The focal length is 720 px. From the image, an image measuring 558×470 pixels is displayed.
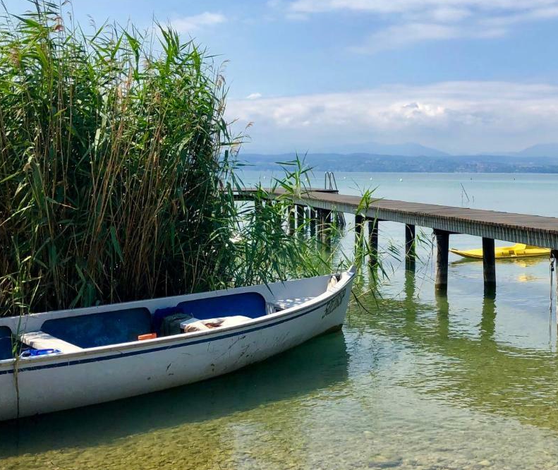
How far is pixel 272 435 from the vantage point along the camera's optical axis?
19.5ft

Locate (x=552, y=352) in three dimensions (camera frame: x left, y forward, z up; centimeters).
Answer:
(-329, 861, -141)

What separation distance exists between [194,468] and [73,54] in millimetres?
4374

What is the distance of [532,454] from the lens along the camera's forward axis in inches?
214

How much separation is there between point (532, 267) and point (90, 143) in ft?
37.7

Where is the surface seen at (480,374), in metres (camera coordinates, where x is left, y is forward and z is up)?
(-2.13, 7.64, -1.48)

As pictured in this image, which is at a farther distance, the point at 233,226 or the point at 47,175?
the point at 233,226

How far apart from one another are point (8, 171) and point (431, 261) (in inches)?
451

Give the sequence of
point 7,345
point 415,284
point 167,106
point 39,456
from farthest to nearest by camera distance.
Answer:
1. point 415,284
2. point 167,106
3. point 7,345
4. point 39,456

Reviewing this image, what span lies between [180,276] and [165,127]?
1687 millimetres

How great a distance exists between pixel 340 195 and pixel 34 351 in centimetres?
1542

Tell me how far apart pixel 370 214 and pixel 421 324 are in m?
5.56

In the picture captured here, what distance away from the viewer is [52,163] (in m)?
7.00

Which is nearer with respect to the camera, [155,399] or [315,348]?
[155,399]

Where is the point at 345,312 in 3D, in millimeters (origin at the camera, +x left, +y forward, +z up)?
(-830, 9028, -972)

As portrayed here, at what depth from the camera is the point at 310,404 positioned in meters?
6.72

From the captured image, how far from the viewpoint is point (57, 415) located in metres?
6.41

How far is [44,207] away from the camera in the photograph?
270 inches

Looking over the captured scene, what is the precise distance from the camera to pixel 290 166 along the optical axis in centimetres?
986

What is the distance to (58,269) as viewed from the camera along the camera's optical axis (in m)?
7.17

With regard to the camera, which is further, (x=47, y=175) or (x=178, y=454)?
(x=47, y=175)

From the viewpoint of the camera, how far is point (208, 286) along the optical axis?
8.35 meters

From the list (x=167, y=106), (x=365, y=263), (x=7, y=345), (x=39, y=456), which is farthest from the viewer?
(x=365, y=263)
